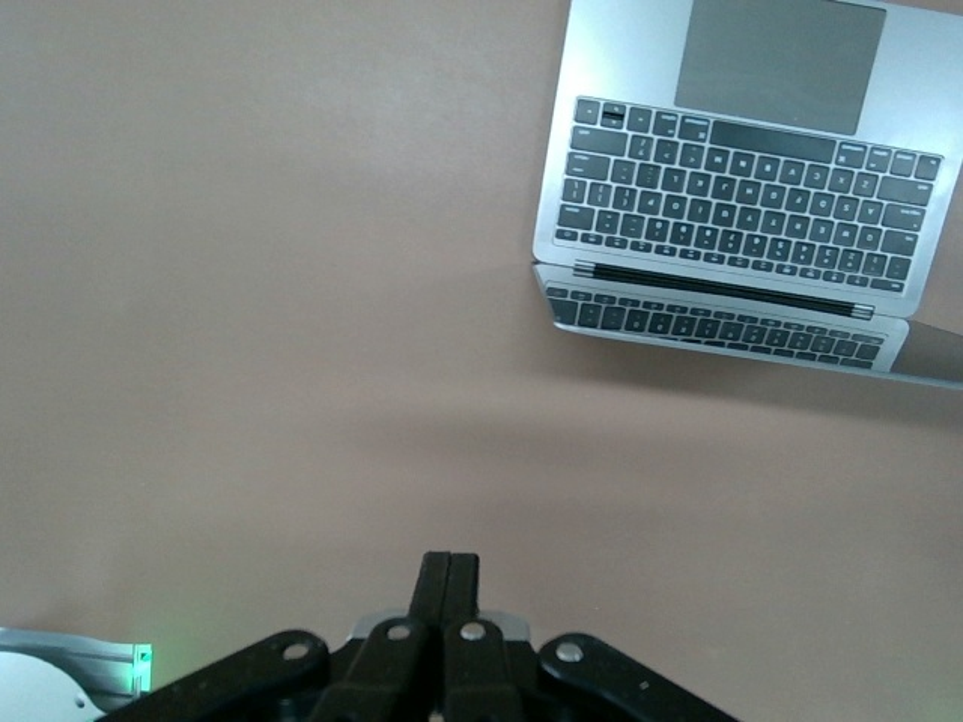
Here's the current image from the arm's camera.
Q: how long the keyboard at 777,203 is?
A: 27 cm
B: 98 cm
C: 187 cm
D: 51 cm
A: A: 27 cm
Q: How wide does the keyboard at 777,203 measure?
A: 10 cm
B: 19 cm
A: A: 10 cm
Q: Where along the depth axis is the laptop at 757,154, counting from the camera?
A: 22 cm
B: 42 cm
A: B: 42 cm
